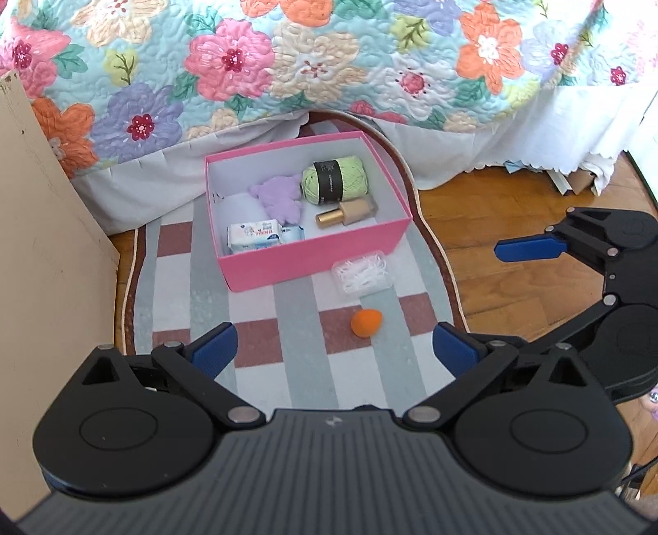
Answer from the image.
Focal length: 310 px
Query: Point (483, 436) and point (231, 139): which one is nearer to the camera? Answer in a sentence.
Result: That's point (483, 436).
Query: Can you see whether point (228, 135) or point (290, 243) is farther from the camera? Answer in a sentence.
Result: Point (228, 135) is the farther one.
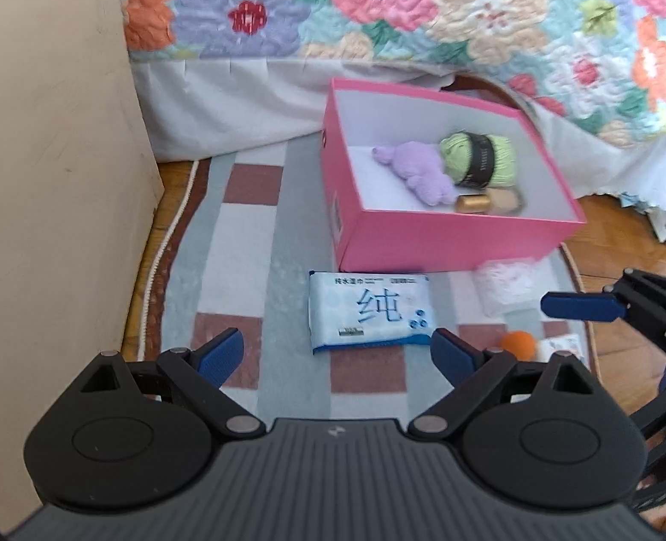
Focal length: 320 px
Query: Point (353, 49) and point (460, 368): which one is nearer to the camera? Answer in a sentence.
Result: That's point (460, 368).
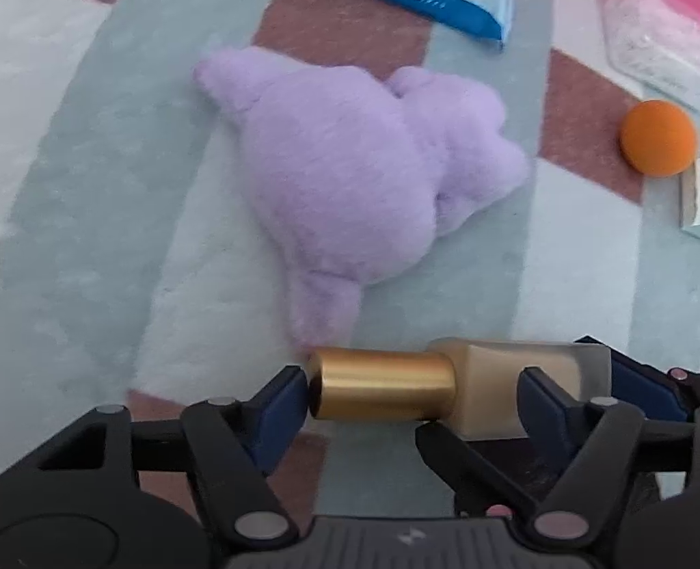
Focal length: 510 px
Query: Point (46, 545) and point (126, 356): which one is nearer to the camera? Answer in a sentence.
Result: That's point (46, 545).
